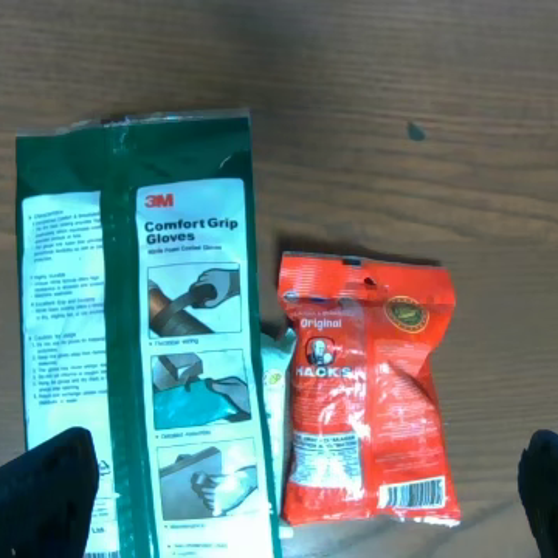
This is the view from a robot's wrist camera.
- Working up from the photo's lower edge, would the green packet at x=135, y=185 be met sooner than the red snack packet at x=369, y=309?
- no
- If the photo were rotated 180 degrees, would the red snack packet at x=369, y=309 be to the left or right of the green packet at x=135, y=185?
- left
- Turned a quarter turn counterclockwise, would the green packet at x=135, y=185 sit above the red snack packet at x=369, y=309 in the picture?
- no
